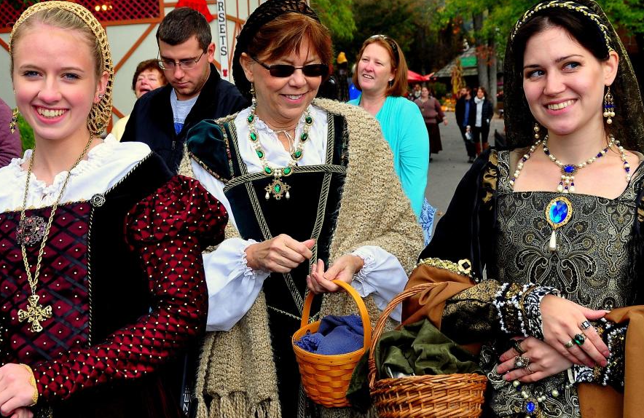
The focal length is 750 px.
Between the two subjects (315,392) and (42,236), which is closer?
(42,236)

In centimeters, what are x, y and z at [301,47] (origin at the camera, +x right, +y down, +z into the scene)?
(-7, -57, 263)

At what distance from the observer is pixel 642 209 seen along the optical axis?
208cm

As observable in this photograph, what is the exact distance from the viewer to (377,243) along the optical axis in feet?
8.96

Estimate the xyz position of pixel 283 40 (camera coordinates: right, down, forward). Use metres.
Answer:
(-0.14, -0.59, 2.60)

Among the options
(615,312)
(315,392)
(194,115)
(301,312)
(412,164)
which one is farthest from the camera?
(412,164)

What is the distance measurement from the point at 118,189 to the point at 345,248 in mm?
941

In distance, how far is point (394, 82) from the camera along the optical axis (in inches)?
222

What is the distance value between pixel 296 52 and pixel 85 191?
98 cm

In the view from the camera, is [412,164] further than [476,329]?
Yes

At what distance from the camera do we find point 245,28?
2712 mm

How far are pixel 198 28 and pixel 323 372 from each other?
2641 millimetres

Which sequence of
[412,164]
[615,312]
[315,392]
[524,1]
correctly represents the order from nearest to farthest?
1. [615,312]
2. [315,392]
3. [412,164]
4. [524,1]

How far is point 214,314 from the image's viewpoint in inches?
97.9

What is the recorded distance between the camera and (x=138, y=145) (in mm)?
2086

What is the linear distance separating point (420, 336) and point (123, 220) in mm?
875

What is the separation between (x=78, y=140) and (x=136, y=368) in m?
0.66

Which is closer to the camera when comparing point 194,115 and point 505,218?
point 505,218

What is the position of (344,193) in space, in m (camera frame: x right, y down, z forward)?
(0.08, -0.06, 2.72)

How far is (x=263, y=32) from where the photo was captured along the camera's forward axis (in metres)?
2.64

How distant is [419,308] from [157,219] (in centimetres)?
83

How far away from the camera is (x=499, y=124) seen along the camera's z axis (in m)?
31.5

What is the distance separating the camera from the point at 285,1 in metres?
2.67
